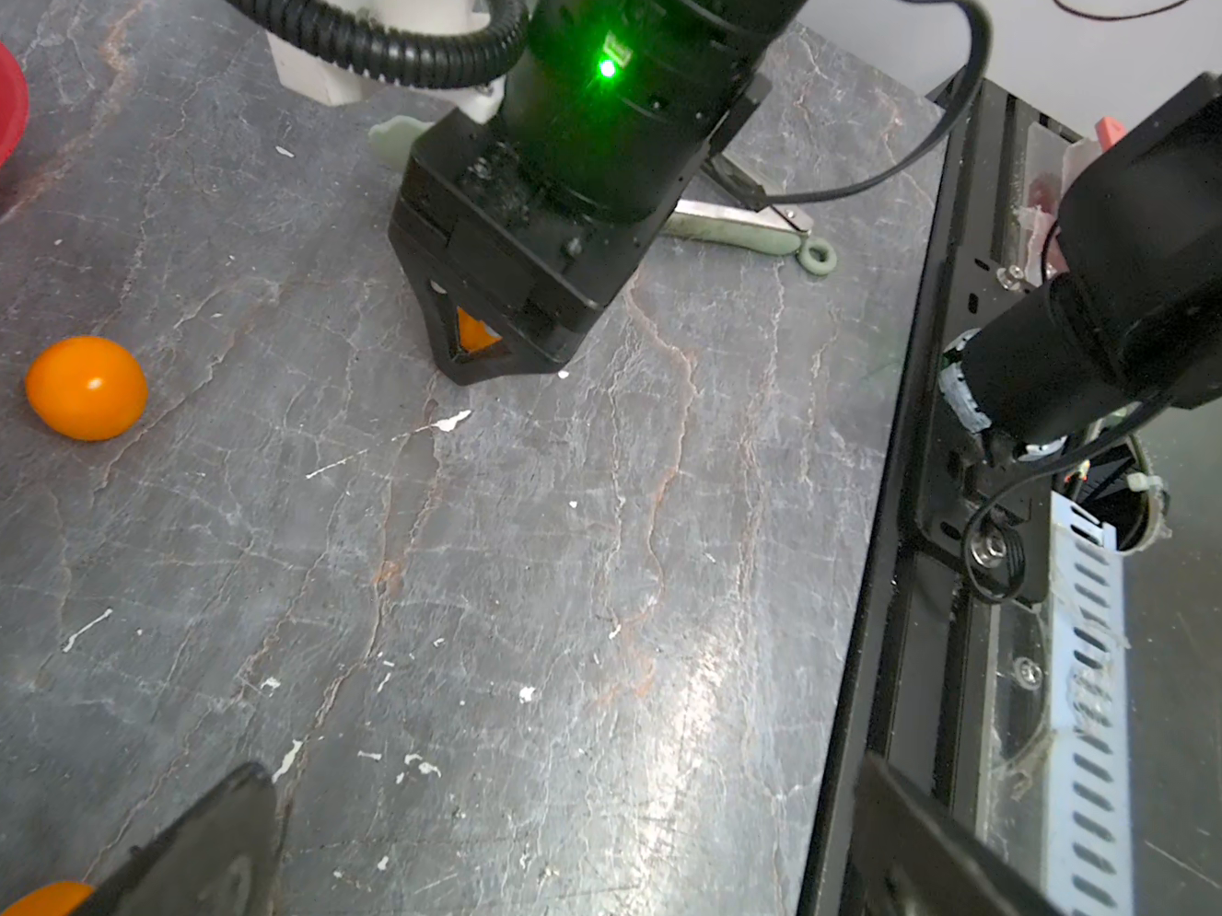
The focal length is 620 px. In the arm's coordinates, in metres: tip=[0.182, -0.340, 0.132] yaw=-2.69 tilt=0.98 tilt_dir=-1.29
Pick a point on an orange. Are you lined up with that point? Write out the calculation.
Orange: pixel (86, 376)
Where the gripper would land if lowered vertically: (469, 793)
Offset right in the picture ≈ -0.134 m
Offset up in the picture ≈ 0.112 m
Picture right, in the arm's axes = (cos(yaw), sin(yaw)) = (cos(-2.69), sin(-2.69)) = (-0.900, -0.436)
Picture up, in the arm's axes = (-sin(yaw), cos(yaw)) = (0.436, -0.900)
Move = offset right · picture right + offset up · picture up = -0.134 · (-0.900, -0.436) + 0.112 · (0.436, -0.900) = (0.169, -0.042) m
Goal = tip + move = (0.182, -0.340) + (0.169, -0.042) = (0.351, -0.382) m
Length of the move = √(0.169² + (-0.042)²) = 0.174 m
Lined up (within 0.02 m)? 0.174 ≥ 0.02, so no
